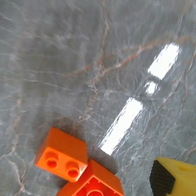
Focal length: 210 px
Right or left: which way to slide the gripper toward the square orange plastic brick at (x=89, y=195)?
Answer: right
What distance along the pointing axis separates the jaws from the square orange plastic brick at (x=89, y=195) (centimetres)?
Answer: 3.9 centimetres
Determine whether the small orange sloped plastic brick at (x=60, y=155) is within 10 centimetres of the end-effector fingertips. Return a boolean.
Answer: true
